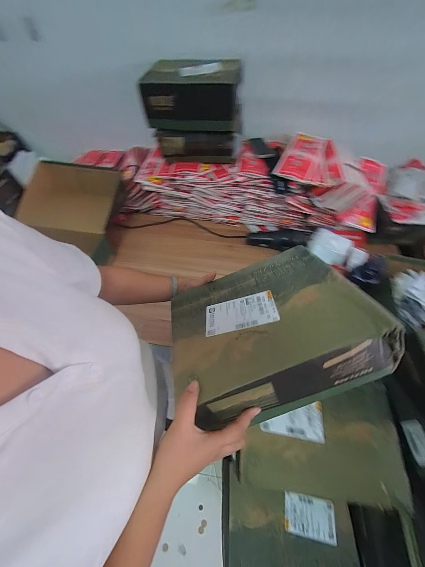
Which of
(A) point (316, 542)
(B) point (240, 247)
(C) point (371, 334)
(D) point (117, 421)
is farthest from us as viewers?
(B) point (240, 247)

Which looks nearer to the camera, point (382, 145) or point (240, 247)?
point (240, 247)

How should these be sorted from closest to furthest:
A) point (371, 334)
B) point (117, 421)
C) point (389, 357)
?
point (117, 421) → point (371, 334) → point (389, 357)

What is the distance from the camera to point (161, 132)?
79.5 centimetres

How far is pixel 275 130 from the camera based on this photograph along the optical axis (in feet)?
3.221

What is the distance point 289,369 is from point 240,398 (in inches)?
3.19

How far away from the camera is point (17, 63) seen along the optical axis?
893 mm

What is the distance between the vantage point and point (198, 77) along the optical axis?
62.4 cm

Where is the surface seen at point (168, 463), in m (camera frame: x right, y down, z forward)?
(-0.052, 0.209, 0.241)

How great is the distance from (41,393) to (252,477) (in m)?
0.419

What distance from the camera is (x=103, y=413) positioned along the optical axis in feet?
0.666

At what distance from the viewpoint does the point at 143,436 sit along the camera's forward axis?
0.765ft

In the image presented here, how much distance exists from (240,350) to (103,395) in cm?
18.3

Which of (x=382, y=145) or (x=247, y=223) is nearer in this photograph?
(x=247, y=223)

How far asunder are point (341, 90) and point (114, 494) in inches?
54.85

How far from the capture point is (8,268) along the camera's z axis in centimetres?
19.8

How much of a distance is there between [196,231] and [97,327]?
769 mm

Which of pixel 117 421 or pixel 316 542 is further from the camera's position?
pixel 316 542

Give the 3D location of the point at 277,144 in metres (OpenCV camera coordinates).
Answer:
(0.282, -0.601, 0.895)

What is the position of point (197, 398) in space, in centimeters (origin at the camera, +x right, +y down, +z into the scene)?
(-2.0, 15.2, 27.4)

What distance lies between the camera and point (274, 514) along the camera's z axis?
556mm

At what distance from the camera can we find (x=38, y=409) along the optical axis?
0.160 m

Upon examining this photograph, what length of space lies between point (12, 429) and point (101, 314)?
0.144 meters
